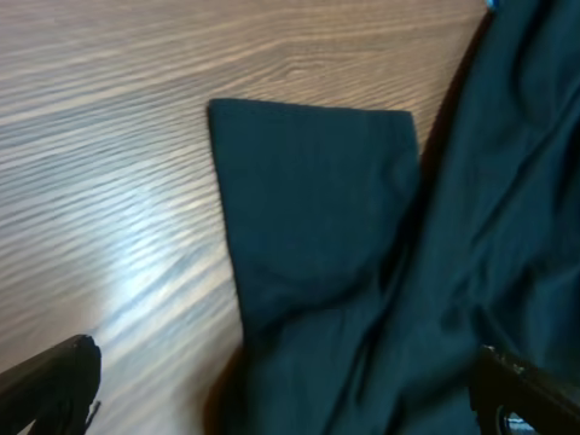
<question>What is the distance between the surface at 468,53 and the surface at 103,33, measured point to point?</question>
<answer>~0.314 meters.</answer>
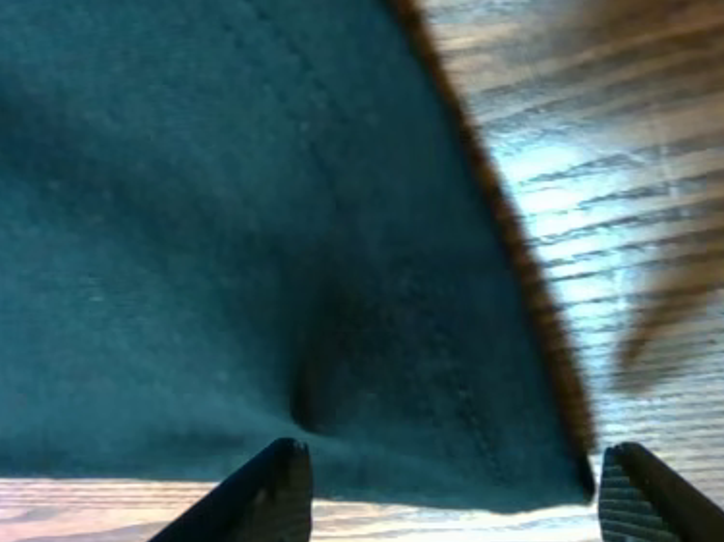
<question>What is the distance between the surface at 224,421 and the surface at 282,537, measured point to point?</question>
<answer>~0.048 meters.</answer>
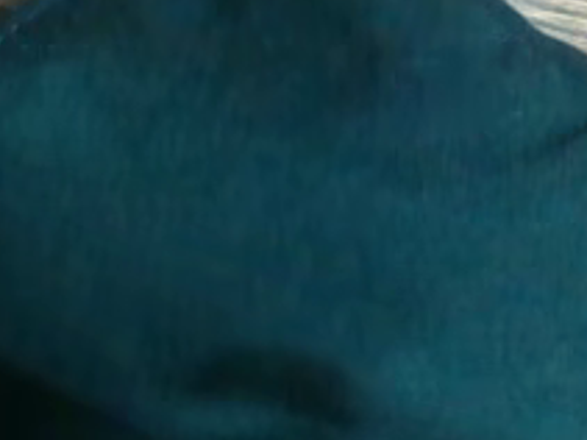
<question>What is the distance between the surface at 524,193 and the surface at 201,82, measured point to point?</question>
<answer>~0.064 meters.</answer>
